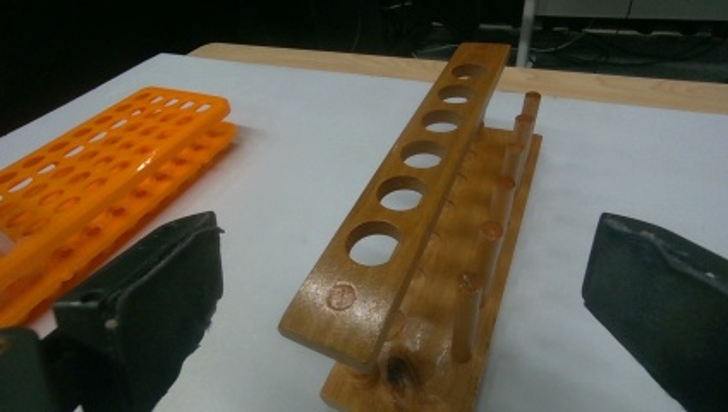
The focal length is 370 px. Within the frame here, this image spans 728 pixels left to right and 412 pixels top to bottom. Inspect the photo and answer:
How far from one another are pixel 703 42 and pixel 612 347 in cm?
209.2

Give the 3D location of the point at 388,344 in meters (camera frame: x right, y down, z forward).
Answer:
(0.013, 0.071, 0.189)

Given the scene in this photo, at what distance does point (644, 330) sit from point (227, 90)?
49.2cm

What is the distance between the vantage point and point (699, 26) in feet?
5.240

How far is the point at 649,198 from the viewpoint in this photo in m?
0.252

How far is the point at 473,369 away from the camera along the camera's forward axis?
0.174 metres

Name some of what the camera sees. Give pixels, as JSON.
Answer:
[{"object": "wooden rack", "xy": [419, 198]}]

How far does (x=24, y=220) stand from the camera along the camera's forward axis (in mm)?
255

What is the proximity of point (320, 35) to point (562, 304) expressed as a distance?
1574 millimetres

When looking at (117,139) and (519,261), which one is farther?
(117,139)

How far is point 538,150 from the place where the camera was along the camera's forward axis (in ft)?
0.941

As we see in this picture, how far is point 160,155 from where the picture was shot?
297 mm

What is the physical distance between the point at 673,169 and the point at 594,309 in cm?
25.7

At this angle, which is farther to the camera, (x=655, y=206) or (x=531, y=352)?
(x=655, y=206)

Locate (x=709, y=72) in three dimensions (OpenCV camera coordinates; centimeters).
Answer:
(133.8, -51.1, 143.4)

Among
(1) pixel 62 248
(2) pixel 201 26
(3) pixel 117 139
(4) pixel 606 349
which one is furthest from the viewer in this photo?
(2) pixel 201 26

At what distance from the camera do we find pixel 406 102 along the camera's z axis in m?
0.390

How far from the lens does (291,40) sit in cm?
158.5
